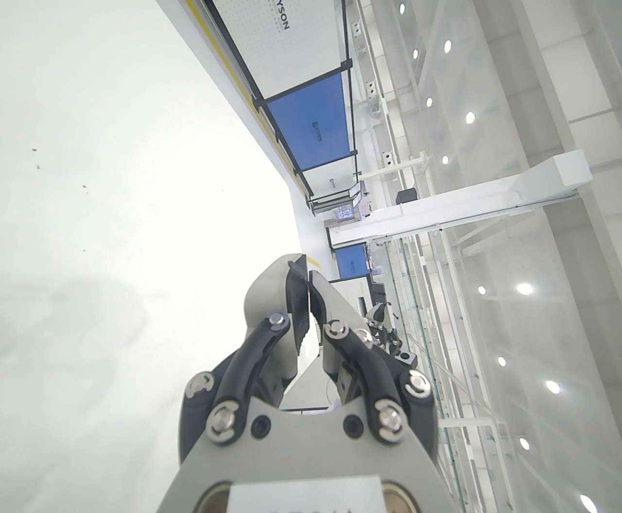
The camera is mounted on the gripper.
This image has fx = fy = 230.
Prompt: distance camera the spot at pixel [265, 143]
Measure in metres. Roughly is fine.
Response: 2.3

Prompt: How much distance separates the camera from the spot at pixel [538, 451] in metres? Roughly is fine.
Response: 3.7

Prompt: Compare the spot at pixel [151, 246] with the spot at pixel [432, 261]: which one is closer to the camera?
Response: spot at pixel [151, 246]

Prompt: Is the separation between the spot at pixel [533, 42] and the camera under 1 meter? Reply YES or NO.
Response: NO.

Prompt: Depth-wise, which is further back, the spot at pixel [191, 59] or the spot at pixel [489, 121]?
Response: spot at pixel [489, 121]

